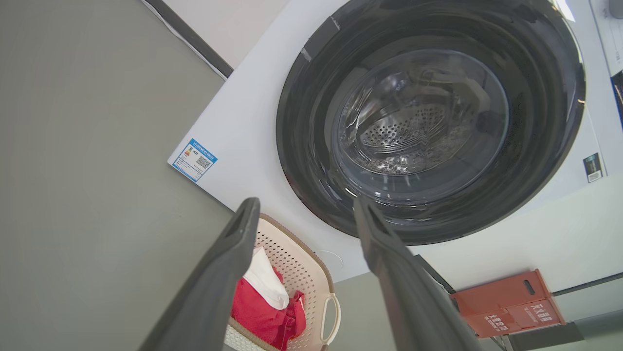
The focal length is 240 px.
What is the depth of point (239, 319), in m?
0.42
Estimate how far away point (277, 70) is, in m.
0.39
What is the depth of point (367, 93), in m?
0.42
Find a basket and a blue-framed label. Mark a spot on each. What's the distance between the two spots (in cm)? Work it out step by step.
Basket: pixel (303, 271), depth: about 60.1 cm
Blue-framed label: pixel (195, 160), depth: about 53.8 cm
Gap in the image plane: about 37.2 cm
Depth gap = 60.1 - 53.8 = 6.3 cm
Distance = sqrt(gap in the image plane^2 + depth gap^2) = sqrt(37.2^2 + 6.3^2) = 37.7 cm
